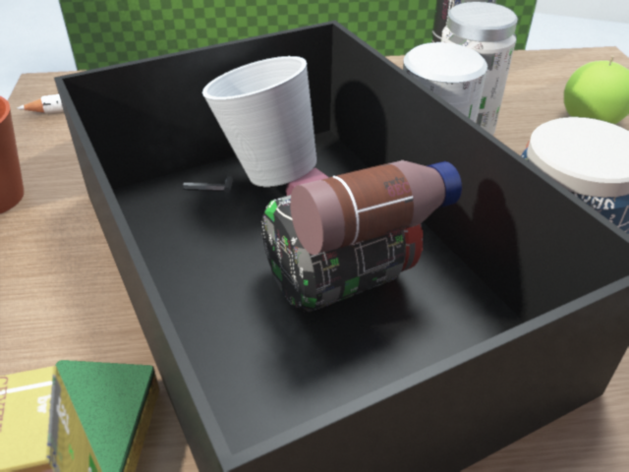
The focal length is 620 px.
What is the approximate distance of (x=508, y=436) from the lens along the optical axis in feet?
1.239

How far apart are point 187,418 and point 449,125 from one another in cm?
28.5

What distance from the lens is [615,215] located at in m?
0.403

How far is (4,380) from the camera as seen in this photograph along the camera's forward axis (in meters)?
0.209

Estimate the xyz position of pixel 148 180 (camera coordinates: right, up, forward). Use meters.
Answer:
(-0.159, 0.053, 0.593)

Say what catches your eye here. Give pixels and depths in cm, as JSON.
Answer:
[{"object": "cup", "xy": [267, 118], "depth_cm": 49.5}]

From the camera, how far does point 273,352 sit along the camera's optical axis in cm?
43.8

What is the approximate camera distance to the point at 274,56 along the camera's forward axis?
1.896 ft

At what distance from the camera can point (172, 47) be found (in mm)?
1052

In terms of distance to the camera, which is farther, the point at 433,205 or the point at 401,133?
the point at 401,133

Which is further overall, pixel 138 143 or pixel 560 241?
pixel 138 143

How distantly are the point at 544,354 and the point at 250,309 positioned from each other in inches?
8.72

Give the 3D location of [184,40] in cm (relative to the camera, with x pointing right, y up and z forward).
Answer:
(-22.0, 33.0, 104.7)

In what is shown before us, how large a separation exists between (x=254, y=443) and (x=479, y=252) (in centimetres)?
22.7

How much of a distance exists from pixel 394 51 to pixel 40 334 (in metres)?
0.838

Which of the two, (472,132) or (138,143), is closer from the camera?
(472,132)

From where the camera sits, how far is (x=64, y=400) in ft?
0.715

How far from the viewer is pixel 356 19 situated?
3.467 feet
